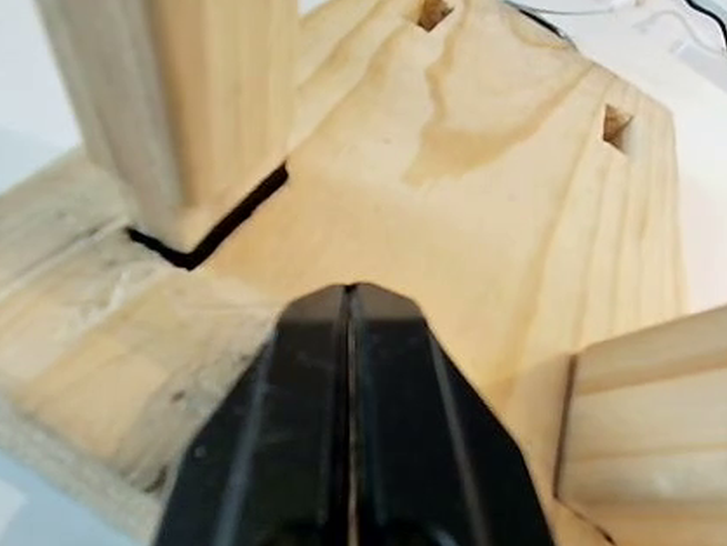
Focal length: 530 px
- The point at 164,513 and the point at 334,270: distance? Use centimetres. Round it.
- 6 cm
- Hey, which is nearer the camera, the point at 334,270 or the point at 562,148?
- The point at 334,270
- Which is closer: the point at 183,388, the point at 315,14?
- The point at 183,388
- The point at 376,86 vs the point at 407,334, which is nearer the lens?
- The point at 407,334
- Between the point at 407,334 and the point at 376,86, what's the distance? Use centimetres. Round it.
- 10 cm
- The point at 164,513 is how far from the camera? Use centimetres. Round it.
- 6 cm
